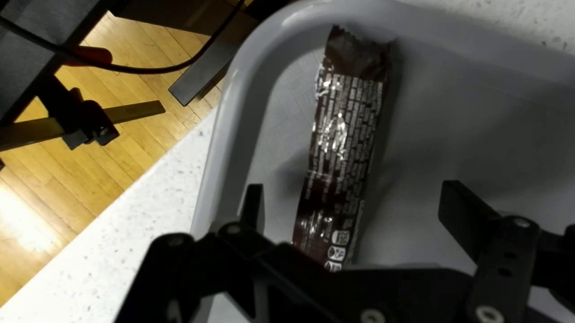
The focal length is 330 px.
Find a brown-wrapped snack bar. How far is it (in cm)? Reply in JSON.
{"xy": [356, 65], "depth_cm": 13.3}
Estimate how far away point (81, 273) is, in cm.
21.6
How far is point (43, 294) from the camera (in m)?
0.225
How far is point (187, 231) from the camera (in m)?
0.197
